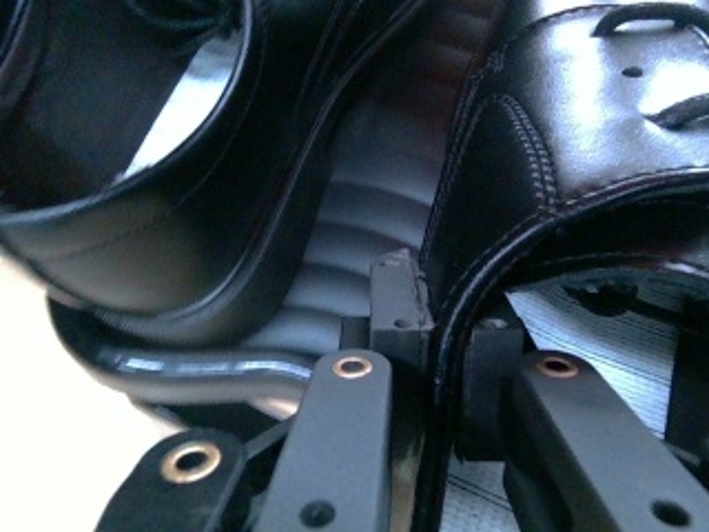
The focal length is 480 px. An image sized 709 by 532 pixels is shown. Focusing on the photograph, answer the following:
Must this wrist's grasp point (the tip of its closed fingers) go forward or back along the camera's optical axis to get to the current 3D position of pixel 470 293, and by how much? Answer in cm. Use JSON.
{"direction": "back", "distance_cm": 3.4}

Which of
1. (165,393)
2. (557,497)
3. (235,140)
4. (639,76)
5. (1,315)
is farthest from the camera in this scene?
(1,315)

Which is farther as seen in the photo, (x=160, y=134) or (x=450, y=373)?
(x=160, y=134)

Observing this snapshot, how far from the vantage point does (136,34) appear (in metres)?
0.19

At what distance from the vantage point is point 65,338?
195mm

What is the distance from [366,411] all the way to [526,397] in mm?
24

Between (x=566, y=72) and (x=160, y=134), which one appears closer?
(x=566, y=72)

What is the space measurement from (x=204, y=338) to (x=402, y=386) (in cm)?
11.3

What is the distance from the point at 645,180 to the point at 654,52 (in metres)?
0.03

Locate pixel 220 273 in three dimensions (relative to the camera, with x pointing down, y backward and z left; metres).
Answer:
(0.003, -0.164, 0.044)

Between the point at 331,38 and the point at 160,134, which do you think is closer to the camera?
the point at 331,38

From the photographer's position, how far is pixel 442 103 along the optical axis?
0.22 meters

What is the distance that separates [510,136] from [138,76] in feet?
0.53

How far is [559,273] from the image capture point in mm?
74

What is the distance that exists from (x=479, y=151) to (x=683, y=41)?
4.1 centimetres

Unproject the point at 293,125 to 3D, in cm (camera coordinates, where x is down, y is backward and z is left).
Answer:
(-4.9, -17.0, 2.1)

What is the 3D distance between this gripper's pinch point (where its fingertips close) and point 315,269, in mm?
94

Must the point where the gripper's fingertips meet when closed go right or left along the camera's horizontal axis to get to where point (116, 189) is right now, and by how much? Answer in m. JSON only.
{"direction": "left", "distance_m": 0.072}

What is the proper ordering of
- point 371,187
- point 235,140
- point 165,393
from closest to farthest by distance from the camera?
1. point 235,140
2. point 165,393
3. point 371,187

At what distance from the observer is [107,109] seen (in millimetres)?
183

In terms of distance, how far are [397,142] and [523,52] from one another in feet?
0.40

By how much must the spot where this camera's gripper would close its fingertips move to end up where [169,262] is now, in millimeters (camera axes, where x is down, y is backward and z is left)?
(-9, -32, 70)

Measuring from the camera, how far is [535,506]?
2.57 inches

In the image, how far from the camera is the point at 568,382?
68 millimetres

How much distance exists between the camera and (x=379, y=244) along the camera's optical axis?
20.0 cm

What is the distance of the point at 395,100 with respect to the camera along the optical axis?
0.22m

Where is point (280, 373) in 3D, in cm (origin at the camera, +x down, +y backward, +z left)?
(4.0, -18.0, 2.7)
